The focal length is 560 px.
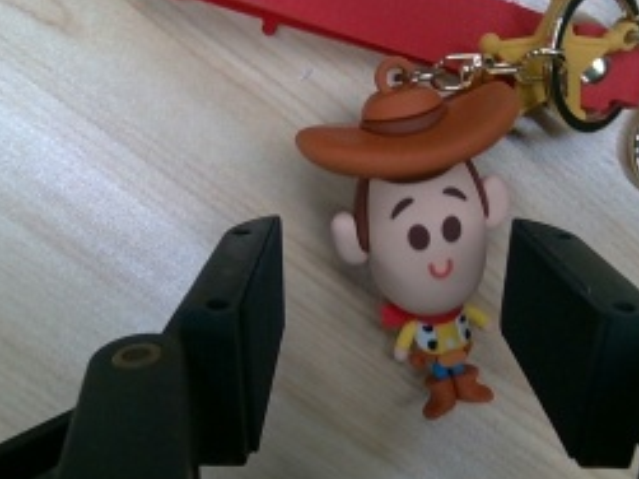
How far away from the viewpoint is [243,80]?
121mm

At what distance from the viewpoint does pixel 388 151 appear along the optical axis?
8.2 cm

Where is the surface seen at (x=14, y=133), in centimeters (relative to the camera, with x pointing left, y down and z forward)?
(6.6, -2.3, 12.3)

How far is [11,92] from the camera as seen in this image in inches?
4.79

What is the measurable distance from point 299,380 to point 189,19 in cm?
8.4

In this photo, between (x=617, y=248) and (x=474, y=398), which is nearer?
(x=474, y=398)

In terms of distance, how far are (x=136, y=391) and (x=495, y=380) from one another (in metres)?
0.094

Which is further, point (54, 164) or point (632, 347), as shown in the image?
point (54, 164)

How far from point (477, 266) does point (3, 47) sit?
10.7 centimetres

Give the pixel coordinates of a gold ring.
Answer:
(584,52)

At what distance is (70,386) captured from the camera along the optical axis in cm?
13.1

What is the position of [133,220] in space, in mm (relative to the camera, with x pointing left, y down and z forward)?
(41, -4, 125)

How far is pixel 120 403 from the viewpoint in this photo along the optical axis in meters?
0.061

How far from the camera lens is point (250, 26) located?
119mm

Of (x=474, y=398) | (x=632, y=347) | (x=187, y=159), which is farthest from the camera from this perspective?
(x=187, y=159)

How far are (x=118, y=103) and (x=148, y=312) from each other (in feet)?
0.153

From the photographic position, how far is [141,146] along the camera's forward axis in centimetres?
12.3

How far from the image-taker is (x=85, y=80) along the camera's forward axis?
0.397 ft
